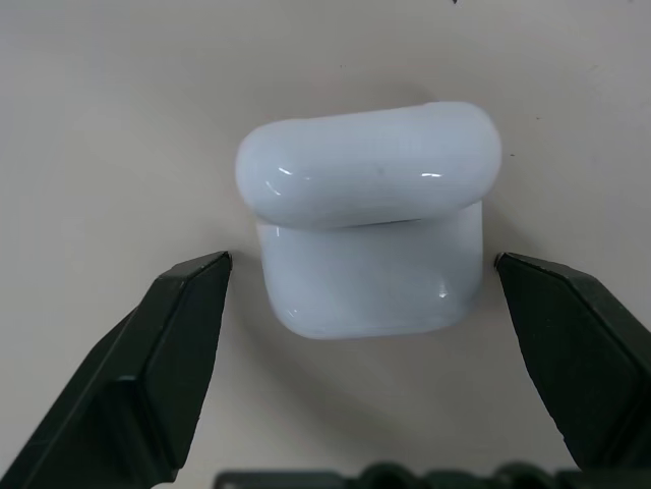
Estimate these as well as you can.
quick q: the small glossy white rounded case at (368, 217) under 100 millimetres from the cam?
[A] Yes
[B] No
A
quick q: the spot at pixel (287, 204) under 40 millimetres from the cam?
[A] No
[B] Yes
A
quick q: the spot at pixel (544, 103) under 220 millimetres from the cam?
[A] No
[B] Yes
B
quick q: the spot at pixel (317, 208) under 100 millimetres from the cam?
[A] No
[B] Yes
B
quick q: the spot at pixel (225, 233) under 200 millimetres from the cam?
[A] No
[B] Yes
B
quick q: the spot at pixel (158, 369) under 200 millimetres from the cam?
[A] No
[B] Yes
B
